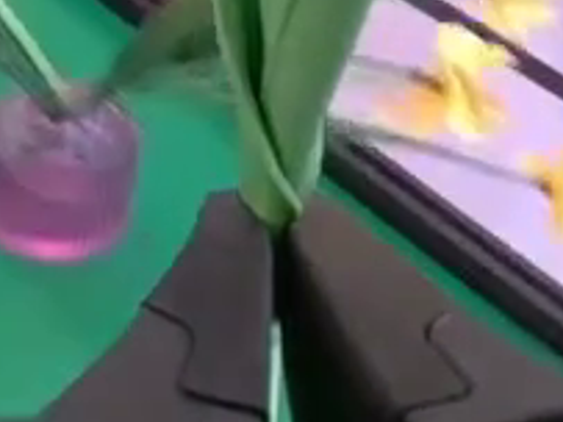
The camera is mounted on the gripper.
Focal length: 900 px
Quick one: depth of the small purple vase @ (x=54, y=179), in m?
Around 0.361 meters

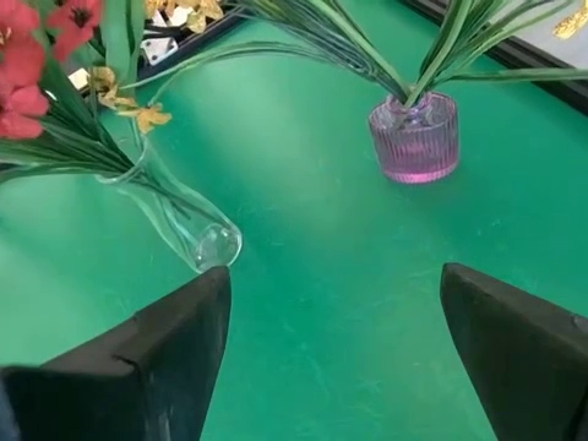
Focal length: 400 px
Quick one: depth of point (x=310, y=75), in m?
Around 0.506 meters

